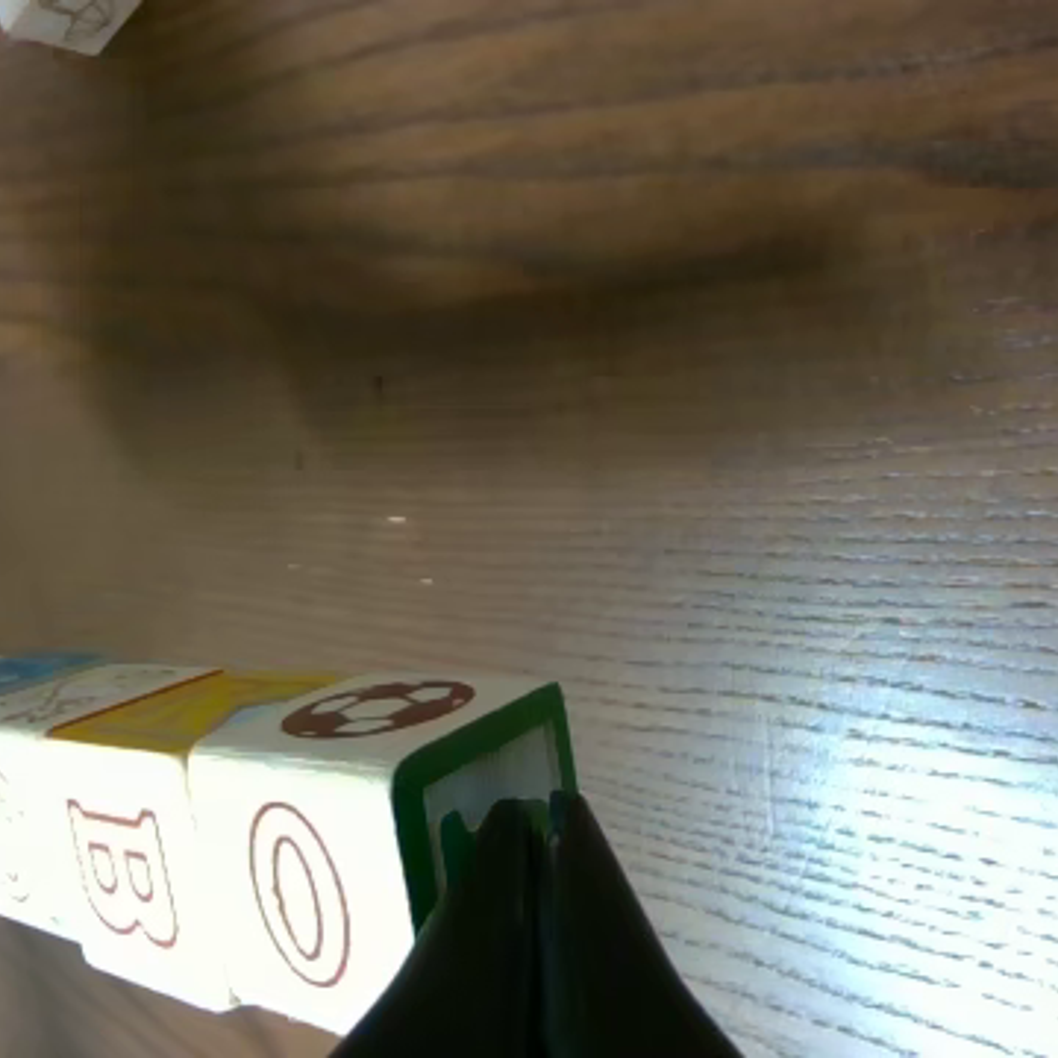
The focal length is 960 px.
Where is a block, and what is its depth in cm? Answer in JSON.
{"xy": [148, 930], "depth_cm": 11.3}
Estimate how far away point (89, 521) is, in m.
0.330
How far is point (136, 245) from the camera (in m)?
0.290
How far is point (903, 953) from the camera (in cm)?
18.5
